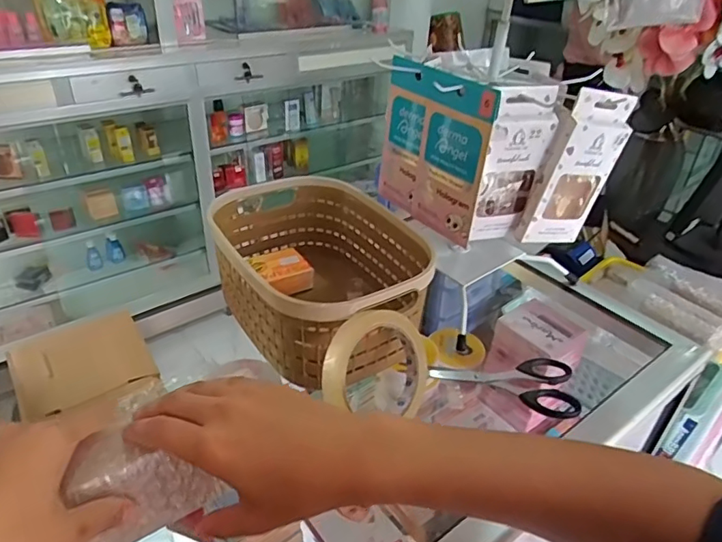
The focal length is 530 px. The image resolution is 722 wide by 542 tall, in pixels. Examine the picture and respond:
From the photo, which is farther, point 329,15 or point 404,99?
point 329,15

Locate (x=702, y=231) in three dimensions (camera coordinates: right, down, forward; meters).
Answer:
(0.668, -0.077, 1.044)

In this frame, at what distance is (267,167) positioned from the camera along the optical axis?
199.9 centimetres

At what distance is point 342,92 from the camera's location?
6.725 feet

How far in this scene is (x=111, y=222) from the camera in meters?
1.791

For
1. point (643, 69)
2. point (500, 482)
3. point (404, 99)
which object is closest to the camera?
point (500, 482)

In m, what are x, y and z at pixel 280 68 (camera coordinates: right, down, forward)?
(-0.274, -0.692, 1.826)

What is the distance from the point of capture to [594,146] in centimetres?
46.0

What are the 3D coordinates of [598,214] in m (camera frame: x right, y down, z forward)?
(0.535, -0.129, 1.205)

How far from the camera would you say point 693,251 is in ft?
3.486

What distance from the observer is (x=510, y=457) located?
287 mm

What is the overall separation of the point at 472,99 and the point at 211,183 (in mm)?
1537

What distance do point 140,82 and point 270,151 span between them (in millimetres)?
528

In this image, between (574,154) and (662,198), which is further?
(662,198)

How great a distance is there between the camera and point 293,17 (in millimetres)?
2212

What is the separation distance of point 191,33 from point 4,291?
3.374ft

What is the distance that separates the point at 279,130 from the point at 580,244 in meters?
1.296

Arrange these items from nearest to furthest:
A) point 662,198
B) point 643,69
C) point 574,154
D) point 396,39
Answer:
point 574,154, point 643,69, point 662,198, point 396,39

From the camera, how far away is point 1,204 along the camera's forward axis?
61.92 inches

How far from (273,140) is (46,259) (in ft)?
2.859

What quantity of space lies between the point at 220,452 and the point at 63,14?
5.695ft

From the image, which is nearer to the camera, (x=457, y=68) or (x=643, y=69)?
(x=457, y=68)

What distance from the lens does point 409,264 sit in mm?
506
